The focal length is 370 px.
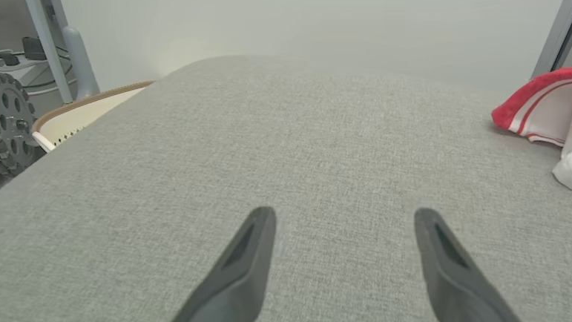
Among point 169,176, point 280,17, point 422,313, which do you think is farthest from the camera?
point 280,17

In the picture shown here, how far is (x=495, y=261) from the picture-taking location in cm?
18.2

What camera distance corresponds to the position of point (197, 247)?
20.7 centimetres

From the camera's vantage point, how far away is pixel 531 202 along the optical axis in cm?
21.7

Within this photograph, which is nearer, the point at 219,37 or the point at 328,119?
the point at 328,119

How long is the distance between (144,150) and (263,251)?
0.225 m

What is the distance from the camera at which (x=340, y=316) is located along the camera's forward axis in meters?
0.165

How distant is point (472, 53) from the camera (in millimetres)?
648

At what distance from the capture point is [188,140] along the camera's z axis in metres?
0.300

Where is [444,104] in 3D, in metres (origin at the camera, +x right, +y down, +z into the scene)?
(0.155, -0.057, 0.344)

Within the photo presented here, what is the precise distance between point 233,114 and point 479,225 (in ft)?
0.720

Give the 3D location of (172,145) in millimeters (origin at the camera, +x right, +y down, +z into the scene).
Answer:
(-83, -11, 296)

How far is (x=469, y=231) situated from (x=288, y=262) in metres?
0.108

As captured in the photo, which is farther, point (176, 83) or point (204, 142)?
point (176, 83)

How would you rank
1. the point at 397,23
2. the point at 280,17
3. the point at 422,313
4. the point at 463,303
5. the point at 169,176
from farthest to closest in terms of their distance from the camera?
the point at 280,17 > the point at 397,23 > the point at 169,176 > the point at 422,313 > the point at 463,303

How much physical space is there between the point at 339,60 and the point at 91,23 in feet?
1.886

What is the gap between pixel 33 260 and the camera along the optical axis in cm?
21.2

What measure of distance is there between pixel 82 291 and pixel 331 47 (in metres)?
0.653

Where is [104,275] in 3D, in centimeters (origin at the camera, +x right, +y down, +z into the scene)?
(-9.1, 5.9, 19.8)

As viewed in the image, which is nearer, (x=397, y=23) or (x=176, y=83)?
(x=176, y=83)

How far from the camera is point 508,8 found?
0.588 metres

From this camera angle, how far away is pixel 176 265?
0.199m

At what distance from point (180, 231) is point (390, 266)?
0.391 feet
